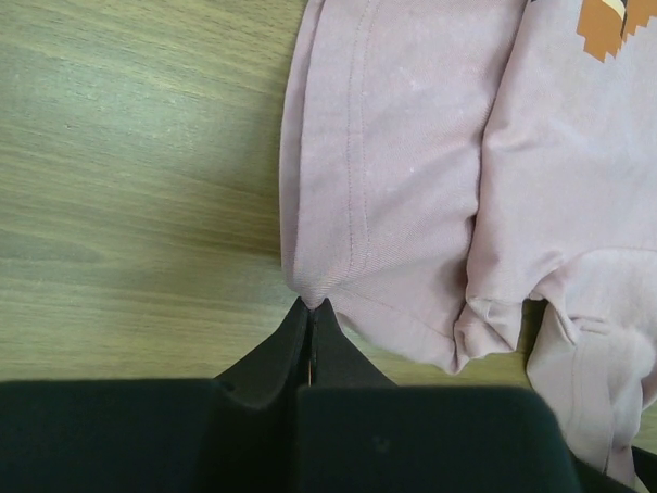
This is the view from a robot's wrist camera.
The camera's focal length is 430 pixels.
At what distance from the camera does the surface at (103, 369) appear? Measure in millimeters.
roughly 200 millimeters
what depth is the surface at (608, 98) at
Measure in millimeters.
roughly 246 millimeters
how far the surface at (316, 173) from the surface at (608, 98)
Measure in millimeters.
roughly 184 millimeters
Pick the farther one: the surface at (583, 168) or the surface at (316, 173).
the surface at (583, 168)
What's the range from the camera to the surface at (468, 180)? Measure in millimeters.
roughly 226 millimeters
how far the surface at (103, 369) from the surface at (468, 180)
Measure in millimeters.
roughly 206 millimeters
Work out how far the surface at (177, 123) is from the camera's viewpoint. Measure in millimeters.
roughly 192 millimeters
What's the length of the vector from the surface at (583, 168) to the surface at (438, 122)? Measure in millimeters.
roughly 97 millimeters
